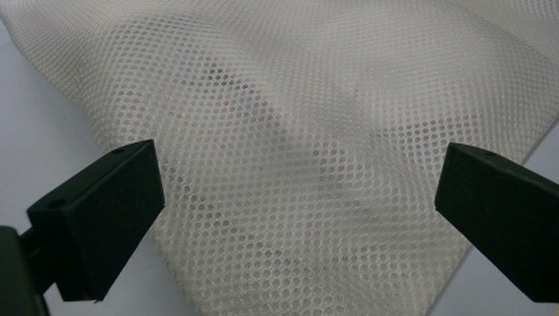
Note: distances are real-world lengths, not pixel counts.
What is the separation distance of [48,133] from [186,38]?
12.5 centimetres

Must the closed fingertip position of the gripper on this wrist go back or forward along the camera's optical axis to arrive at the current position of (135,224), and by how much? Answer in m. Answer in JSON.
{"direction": "back", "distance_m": 0.033}

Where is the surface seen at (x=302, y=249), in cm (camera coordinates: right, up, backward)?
(1.0, -4.2, -13.0)

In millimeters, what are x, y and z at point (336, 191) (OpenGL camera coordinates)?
(28, -16, -141)

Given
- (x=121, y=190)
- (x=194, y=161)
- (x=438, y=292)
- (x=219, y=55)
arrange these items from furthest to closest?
(x=219, y=55) → (x=194, y=161) → (x=438, y=292) → (x=121, y=190)

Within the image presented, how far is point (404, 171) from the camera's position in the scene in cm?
14.6

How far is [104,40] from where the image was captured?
16.3cm

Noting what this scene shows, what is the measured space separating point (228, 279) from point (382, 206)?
79mm

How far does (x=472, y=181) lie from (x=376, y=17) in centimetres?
16.4

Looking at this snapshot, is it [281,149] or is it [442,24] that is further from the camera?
[442,24]

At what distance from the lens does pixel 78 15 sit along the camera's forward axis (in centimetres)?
19.2

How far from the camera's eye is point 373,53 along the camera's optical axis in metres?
0.188

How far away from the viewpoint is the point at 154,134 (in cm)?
14.4

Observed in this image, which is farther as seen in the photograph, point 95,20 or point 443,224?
point 95,20

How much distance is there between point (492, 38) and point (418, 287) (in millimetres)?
165

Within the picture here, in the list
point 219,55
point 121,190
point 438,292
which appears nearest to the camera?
point 121,190

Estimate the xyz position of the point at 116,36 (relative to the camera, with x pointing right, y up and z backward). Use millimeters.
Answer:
(-94, 71, -164)

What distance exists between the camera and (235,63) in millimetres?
170

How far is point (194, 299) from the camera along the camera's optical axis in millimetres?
120

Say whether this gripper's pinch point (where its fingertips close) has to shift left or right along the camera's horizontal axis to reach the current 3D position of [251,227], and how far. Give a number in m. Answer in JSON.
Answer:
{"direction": "left", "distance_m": 0.023}

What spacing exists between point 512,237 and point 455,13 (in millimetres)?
187

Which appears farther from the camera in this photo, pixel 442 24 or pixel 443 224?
pixel 442 24

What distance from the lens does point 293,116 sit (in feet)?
0.517

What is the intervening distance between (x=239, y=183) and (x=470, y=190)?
96 millimetres

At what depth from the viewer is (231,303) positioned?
0.119 m

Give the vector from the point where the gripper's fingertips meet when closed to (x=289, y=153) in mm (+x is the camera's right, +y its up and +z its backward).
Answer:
(-5, 4, -35)

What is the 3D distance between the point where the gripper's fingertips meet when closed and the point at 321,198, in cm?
3.5
